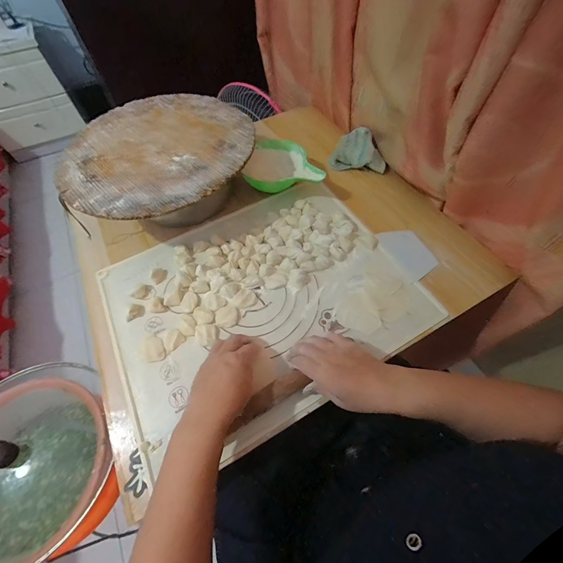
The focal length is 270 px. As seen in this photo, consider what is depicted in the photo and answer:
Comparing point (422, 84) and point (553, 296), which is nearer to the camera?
point (553, 296)

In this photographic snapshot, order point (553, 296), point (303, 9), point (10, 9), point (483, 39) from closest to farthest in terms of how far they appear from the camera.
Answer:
point (483, 39) → point (553, 296) → point (303, 9) → point (10, 9)

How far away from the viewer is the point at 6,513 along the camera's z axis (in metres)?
0.473

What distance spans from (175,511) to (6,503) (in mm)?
496

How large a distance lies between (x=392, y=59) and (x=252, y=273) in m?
0.462

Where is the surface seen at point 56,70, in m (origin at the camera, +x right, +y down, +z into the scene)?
(-1.148, -1.075, 1.380)

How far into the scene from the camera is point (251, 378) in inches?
13.77

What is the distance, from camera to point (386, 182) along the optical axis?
0.602 metres

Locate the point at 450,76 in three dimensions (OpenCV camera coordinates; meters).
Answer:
(0.243, -0.295, 0.389)

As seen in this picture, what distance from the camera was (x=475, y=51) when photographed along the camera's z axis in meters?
0.351

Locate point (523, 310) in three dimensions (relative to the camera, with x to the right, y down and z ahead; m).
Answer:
(0.410, 0.049, 0.459)

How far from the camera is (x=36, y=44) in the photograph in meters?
1.295

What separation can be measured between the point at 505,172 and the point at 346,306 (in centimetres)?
30.3

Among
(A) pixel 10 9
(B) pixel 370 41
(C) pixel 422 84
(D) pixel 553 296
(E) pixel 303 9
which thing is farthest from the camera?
(A) pixel 10 9

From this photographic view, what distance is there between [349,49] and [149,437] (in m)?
0.803

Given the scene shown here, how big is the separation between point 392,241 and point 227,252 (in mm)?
321

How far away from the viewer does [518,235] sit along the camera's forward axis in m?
0.450

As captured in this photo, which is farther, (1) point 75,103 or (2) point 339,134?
(1) point 75,103

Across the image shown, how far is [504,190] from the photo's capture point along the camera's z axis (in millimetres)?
439

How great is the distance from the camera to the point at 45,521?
469 millimetres

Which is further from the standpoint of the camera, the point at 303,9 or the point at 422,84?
the point at 303,9

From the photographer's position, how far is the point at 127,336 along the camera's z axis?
453 millimetres

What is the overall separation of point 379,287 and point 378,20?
47.2 centimetres
